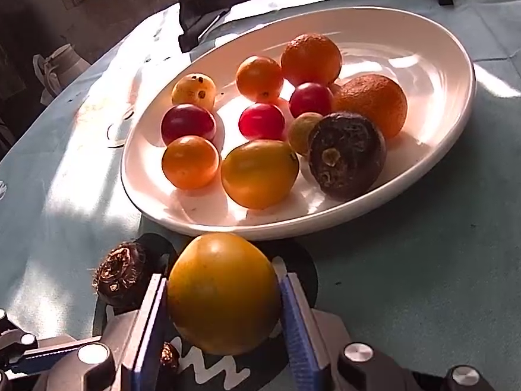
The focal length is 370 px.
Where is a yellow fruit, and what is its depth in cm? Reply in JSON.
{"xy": [224, 299], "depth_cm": 10.7}
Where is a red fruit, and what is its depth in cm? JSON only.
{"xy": [309, 98], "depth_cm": 22.3}
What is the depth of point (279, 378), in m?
0.146
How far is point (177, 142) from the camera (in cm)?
23.4
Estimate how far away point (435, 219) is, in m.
0.161
